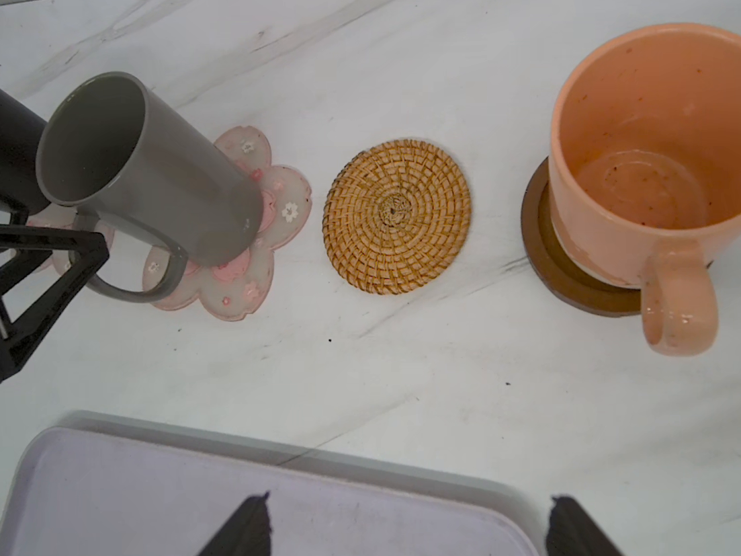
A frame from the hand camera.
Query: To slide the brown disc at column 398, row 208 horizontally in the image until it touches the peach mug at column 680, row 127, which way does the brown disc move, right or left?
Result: right
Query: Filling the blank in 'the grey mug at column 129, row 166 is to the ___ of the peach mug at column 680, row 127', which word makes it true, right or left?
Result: left
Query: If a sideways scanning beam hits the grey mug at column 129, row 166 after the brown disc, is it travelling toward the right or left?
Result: left
